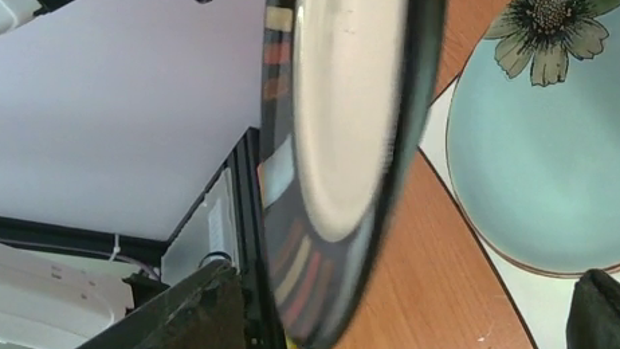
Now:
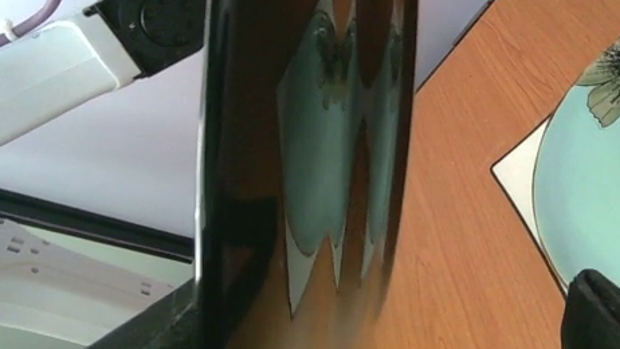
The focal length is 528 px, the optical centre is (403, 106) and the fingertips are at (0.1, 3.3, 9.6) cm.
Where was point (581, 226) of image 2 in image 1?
[492, 175]
